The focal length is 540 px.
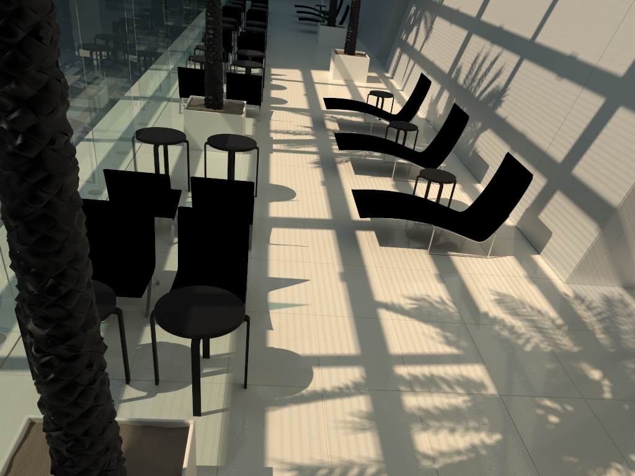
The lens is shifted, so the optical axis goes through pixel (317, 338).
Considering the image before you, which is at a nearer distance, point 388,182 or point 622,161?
point 622,161

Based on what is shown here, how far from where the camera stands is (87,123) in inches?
250

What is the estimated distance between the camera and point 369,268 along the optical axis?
6.59m

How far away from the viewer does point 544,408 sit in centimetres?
484

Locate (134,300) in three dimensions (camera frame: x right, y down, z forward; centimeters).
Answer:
(-186, -39, 548)

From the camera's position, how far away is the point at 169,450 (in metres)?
3.21

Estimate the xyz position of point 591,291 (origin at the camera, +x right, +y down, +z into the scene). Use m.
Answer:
(3.43, -0.59, 6.77)

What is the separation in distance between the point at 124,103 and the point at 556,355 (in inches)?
222

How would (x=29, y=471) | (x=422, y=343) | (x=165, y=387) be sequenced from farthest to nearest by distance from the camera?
(x=422, y=343), (x=165, y=387), (x=29, y=471)

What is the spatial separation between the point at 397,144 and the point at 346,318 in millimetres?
5316

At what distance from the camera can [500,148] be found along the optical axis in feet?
30.2

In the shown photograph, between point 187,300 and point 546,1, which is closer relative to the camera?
point 187,300

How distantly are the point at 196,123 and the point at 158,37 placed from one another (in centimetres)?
135

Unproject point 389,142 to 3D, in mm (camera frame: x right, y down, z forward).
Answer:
(1283, -3489, 9603)

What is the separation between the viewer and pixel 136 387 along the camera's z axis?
447cm

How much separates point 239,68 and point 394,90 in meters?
4.43

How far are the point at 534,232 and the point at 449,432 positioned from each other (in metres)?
4.46

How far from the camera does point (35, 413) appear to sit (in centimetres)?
411

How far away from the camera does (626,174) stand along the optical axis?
6.25 meters

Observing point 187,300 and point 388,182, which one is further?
point 388,182

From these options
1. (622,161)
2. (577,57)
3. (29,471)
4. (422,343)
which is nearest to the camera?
(29,471)

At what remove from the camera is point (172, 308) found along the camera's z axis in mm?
4094

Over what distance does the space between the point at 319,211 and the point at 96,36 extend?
11.2ft
